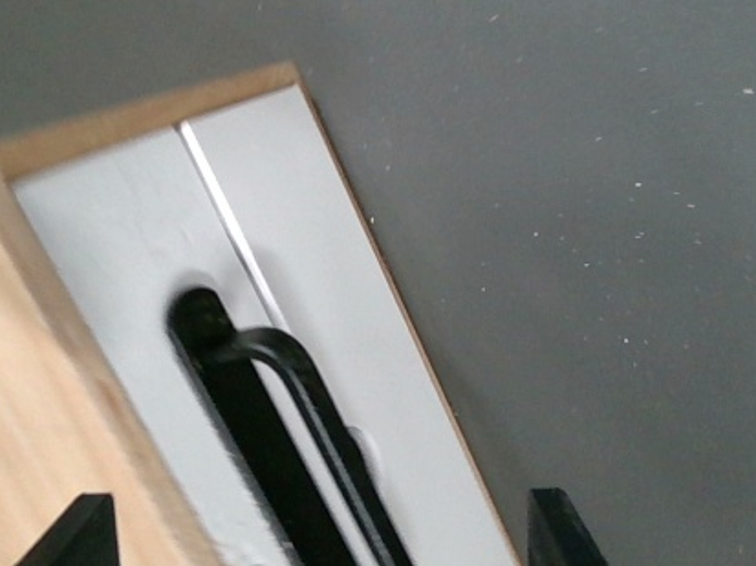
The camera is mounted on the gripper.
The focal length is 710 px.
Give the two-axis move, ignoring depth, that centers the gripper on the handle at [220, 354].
Adjust 40 mm to the left and 27 mm up.
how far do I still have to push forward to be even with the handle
The handle: 77 mm.
